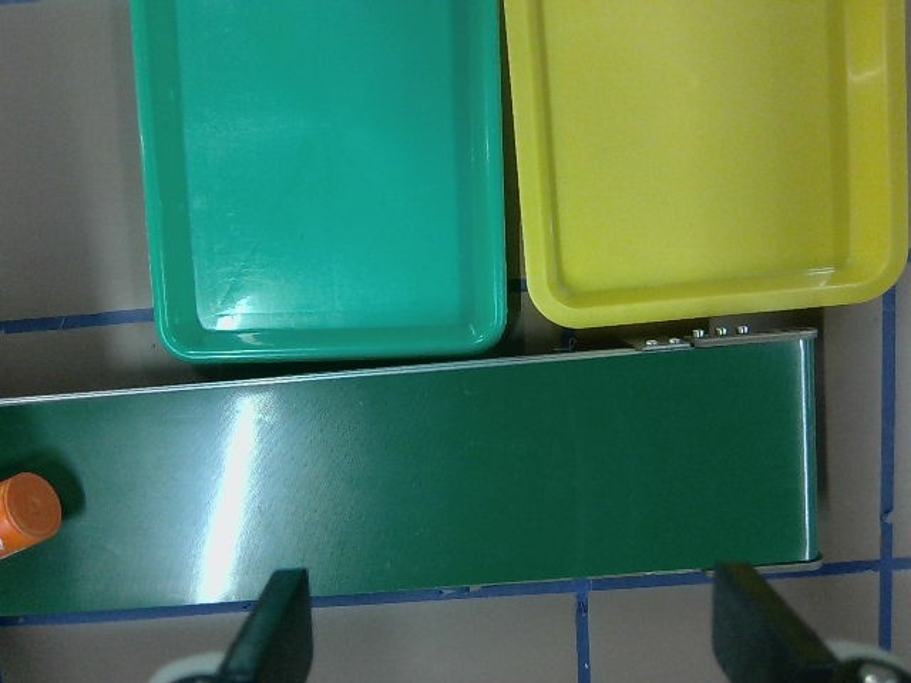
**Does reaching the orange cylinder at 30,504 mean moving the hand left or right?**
left

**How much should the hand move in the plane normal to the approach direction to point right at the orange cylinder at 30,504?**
29.0 centimetres to the left and 7.7 centimetres down

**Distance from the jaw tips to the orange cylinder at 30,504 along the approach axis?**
26.0 centimetres

